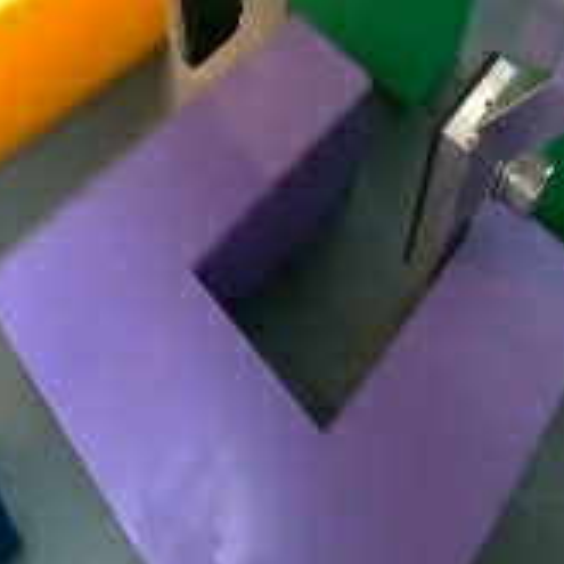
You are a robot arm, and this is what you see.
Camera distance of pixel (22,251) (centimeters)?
Its depth is about 11.8 centimeters.
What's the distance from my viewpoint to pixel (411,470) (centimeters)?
Somewhere near 10.2 centimeters.
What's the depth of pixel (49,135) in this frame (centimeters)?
It's roughly 17.0 centimeters from the lens.
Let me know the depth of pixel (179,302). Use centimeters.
11.4 centimeters from the camera.
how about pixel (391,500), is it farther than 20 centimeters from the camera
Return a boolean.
false
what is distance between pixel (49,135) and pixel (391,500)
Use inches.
Roughly 5.3 inches.
